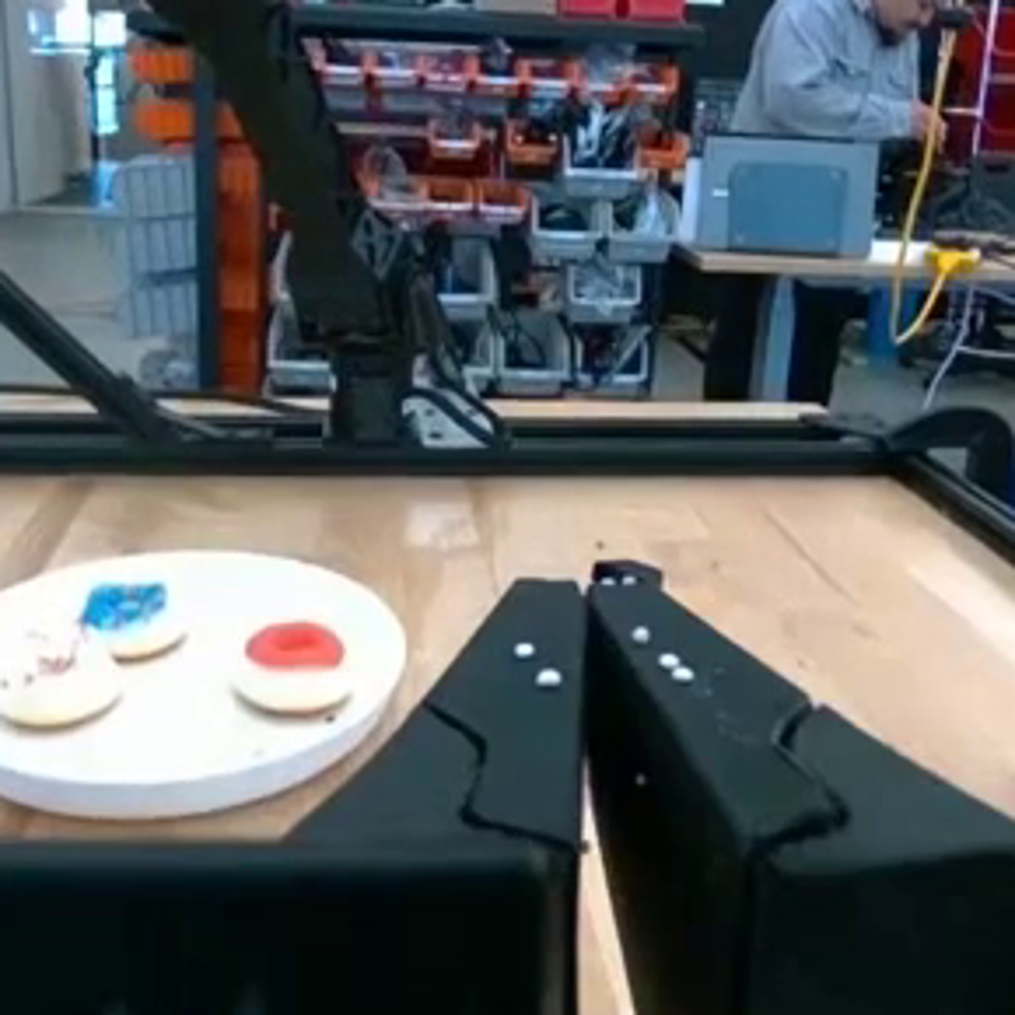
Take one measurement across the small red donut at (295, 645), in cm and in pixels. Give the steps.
True size ≈ 3.9 cm
Edge pixels: (246, 645), (341, 645)
Apparent size = 341 - 246 = 95 px
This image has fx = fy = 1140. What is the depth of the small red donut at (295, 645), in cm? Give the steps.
Depth = focal length * true size / apparent size = 1140 * 3.9 / 95 = 46.8 cm
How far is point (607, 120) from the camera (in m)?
2.453
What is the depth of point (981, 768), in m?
0.439
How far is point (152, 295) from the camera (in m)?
2.650
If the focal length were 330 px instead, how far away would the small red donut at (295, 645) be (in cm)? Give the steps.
Depth = focal length * true size / apparent size = 330 * 3.9 / 95 = 13.5 cm
